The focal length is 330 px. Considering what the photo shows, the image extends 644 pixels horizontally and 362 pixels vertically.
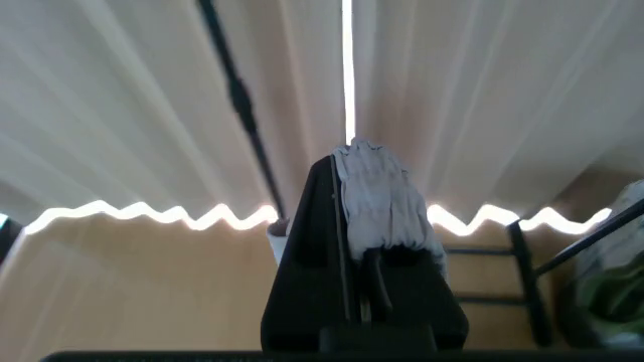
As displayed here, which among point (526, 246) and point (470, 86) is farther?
point (526, 246)

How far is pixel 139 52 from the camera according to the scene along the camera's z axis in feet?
2.105

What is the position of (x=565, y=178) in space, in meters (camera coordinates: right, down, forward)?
(0.679, -0.008, 0.899)

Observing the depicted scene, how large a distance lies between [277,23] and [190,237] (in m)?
0.915

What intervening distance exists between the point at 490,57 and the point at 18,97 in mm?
1075

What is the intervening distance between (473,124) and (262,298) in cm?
84.1

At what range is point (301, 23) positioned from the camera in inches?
23.62

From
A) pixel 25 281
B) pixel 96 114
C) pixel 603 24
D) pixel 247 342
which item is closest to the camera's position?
pixel 603 24

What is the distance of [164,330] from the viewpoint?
3.561ft

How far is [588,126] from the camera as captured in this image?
0.748 meters

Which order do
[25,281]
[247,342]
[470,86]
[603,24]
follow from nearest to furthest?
[603,24]
[470,86]
[247,342]
[25,281]

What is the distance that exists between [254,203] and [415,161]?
2.012 feet

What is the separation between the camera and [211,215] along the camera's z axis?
1.290 metres

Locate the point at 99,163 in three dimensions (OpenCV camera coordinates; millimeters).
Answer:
(-695, -57, 1039)

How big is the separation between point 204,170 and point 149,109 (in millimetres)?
258

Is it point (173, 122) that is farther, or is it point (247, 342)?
point (247, 342)

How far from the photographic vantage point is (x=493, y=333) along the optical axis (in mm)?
988

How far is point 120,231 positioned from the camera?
1.306 metres

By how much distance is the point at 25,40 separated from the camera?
2.166ft

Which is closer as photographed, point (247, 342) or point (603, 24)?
point (603, 24)

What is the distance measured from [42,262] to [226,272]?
753mm

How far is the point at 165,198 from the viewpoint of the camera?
3.895 ft

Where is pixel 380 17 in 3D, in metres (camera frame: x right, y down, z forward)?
(0.107, -0.281, 0.563)
